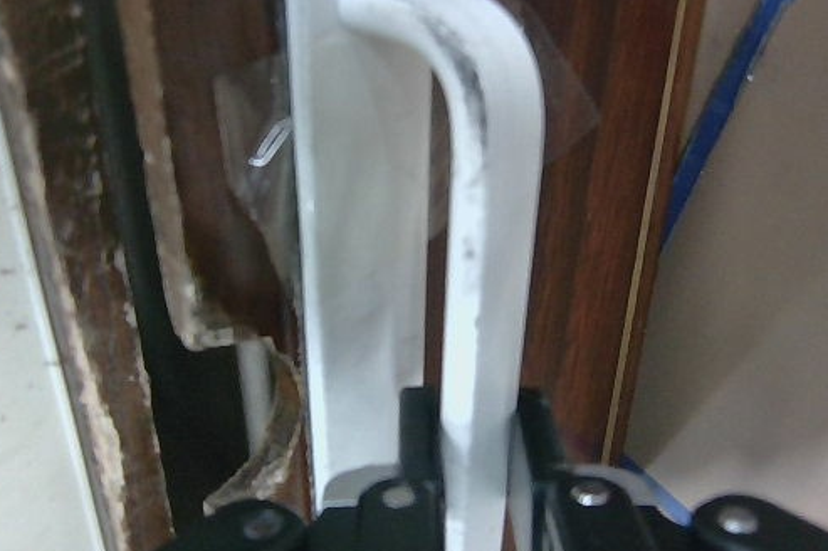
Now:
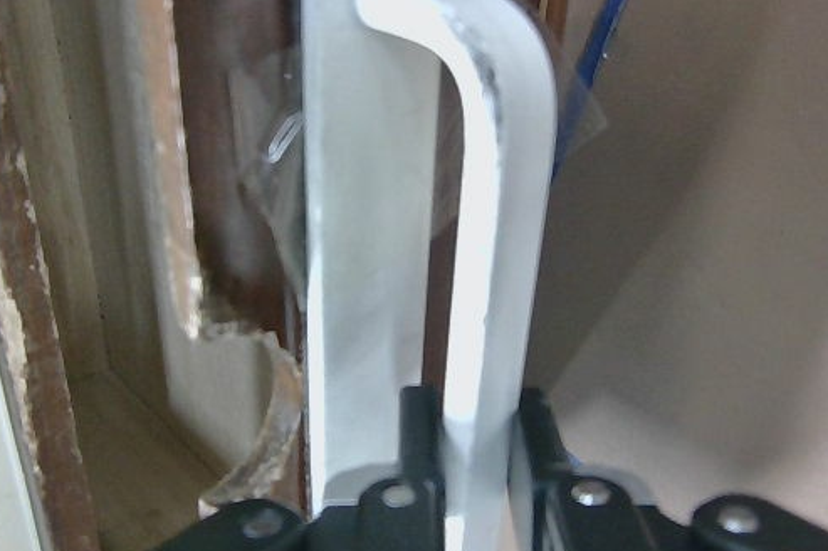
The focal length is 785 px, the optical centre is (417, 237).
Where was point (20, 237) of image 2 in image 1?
[119, 346]
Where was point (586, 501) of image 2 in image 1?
on the gripper
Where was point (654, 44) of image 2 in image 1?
[814, 65]
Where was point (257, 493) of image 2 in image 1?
moved
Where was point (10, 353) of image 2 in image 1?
[107, 476]
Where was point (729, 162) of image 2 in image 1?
out of view
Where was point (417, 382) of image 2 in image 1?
moved
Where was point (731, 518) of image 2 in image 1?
on the gripper
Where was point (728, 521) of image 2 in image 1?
on the gripper
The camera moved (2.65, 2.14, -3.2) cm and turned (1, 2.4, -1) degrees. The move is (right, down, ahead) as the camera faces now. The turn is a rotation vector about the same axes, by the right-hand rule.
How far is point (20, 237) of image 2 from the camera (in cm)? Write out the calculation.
Match in image 1: (119, 346)
Lens distortion: small
Without the rotation = (119, 346) rotated by (-1, -2.4, 1) degrees = (78, 356)
Disparity in y = 356 − 237 = 119 px
Pixels from centre = 356 − 237 = 119 px
Depth = (focal length × move down − pixels from centre × move ahead) / disparity = (785 × 2.14 − 119 × (-3.2)) / 119 = (1679.9 − (-380.8)) / 119 = 2060.7 / 119 = 17.3 cm
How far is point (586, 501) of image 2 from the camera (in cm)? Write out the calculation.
Match in image 1: it moves with the camera, so can't triangulate
Depth ≈ 10.8 cm
